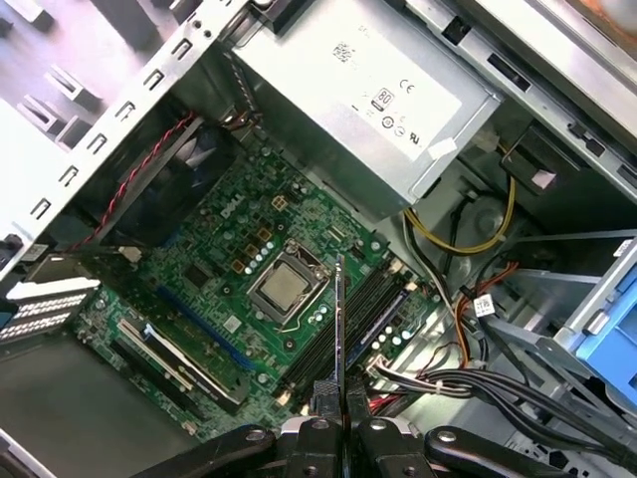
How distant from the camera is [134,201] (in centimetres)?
21.9

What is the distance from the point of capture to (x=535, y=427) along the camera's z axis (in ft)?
0.829

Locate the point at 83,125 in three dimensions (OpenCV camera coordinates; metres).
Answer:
(-0.203, -0.102, 0.340)

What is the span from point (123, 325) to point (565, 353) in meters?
0.330

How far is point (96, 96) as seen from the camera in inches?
14.42

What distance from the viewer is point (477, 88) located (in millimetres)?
219

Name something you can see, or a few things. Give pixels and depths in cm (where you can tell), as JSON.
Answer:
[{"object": "ram", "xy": [338, 323]}, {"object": "processor socket", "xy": [284, 287], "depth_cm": 35.1}]

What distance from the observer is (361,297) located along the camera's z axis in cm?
35.1

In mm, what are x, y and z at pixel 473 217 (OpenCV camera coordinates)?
(147, -24, 369)

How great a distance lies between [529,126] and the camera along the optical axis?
220 millimetres

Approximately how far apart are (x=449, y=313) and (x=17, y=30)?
1.580ft

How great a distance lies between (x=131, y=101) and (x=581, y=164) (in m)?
0.245

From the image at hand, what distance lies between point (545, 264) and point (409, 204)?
14.9cm

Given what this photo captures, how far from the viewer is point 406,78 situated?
0.219 metres

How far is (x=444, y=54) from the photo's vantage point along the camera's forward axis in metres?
0.219

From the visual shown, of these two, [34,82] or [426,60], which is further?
[34,82]

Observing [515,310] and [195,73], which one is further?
[515,310]

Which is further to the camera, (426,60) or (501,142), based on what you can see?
(501,142)
